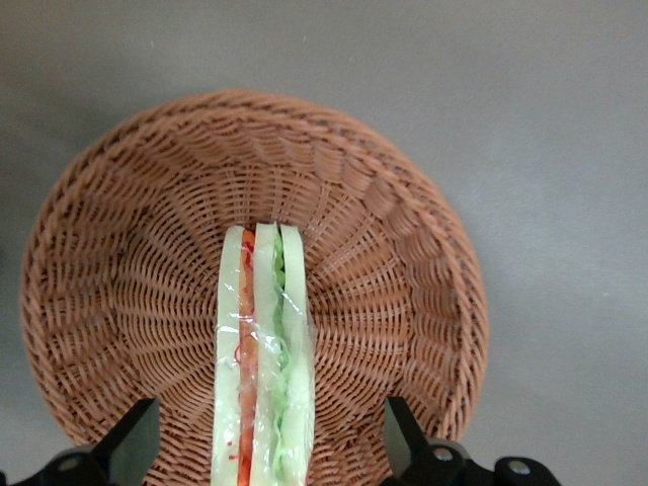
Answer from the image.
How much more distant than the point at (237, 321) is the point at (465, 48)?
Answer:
approximately 3.9 cm
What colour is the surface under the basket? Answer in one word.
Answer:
Grey
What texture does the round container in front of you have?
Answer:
A woven wicker texture
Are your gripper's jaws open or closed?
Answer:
Open, spread apart
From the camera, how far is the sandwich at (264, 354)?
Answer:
approximately 20.2 cm
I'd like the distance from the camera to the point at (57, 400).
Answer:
approximately 26.0 cm
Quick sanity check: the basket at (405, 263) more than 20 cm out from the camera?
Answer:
yes
